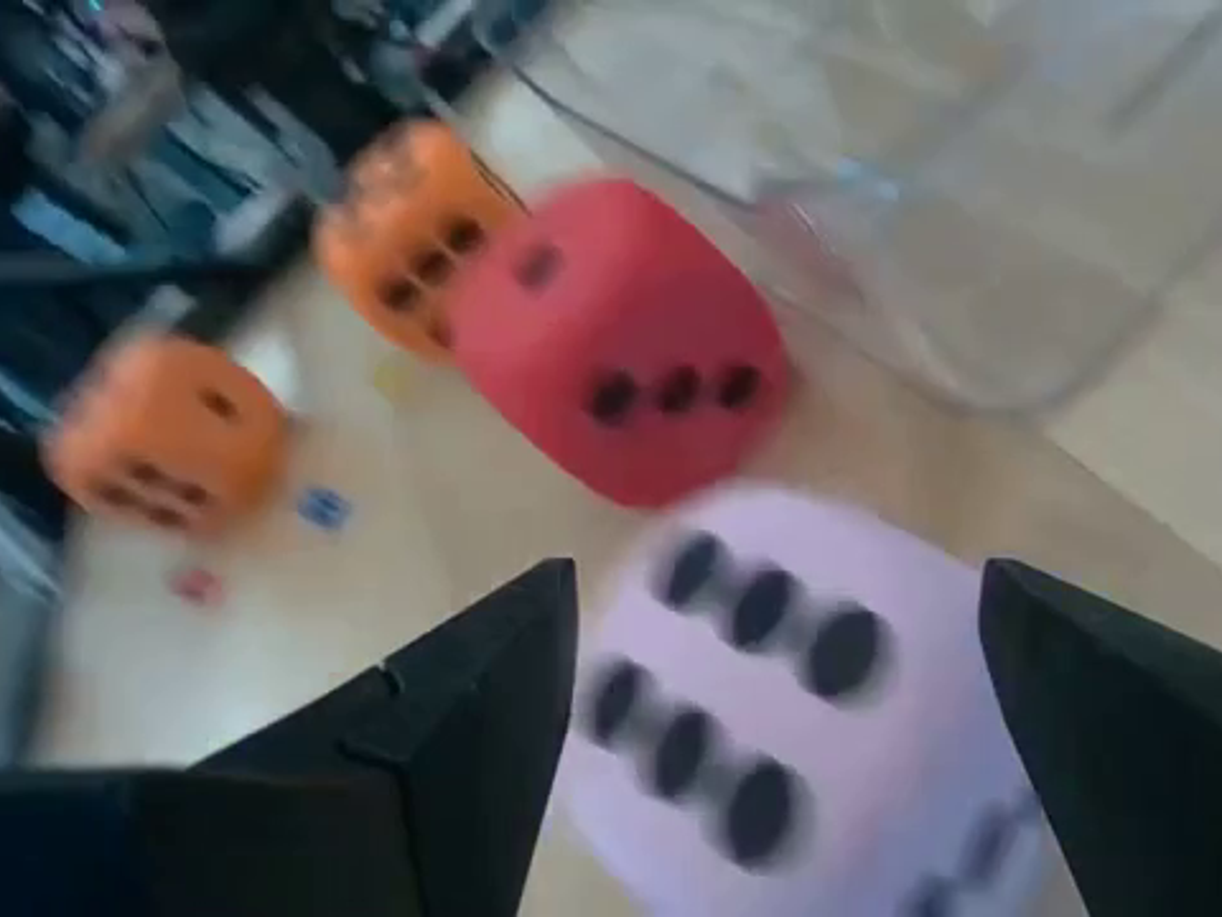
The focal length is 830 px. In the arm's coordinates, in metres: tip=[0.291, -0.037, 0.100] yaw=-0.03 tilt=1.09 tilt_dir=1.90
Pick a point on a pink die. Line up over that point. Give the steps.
Pink die: at (780, 689)
Spot straight below the gripper: (894, 673)
Offset right in the image ≈ -0.020 m
Offset up in the image ≈ 0.000 m
Image right, in the arm's axes = (cos(yaw), sin(yaw)) = (cos(-0.03), sin(-0.03)) = (1.000, -0.030)
Image up, in the arm's axes = (-sin(yaw), cos(yaw)) = (0.030, 1.000)
Move = offset right · image right + offset up · image up = -0.020 · (1.000, -0.030) + 0.000 · (0.030, 1.000) = (-0.020, 0.001) m
New position = tip + move = (0.291, -0.037) + (-0.020, 0.001) = (0.271, -0.036) m
Distance to move = √((-0.020)² + 0.001²) = 0.02002 m
Lined up already (within 0.02 m)? 0.02002 ≥ 0.02, so no
